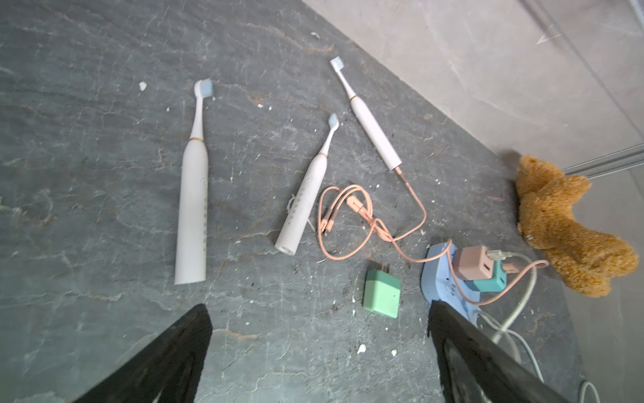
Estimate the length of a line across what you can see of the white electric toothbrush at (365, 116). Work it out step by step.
Real size ≈ 21.0 cm
Endpoints: (332, 60), (395, 167)
Apparent size = √((395 - 332)² + (167 - 60)²) = 124 px
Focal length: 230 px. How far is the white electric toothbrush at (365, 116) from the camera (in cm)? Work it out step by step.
Distance from the camera = focal length × real size / apparent size = 230 × 21.0 / 124 = 39.0 cm
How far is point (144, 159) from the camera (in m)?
0.229
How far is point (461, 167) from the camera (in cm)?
52.9
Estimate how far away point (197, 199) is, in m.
0.220
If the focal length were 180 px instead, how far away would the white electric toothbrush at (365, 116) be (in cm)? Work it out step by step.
Distance from the camera = focal length × real size / apparent size = 180 × 21.0 / 124 = 30.5 cm
